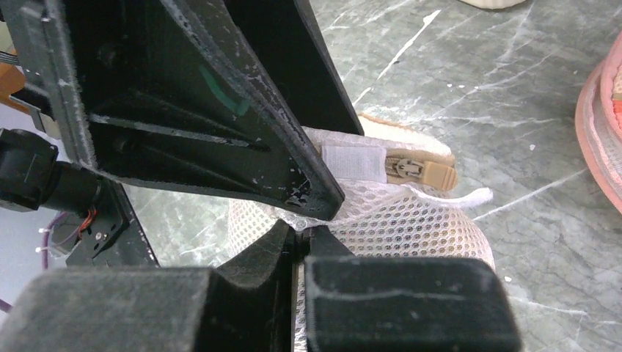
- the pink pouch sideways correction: right: 19.9 centimeters
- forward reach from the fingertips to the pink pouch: 9.3 centimeters
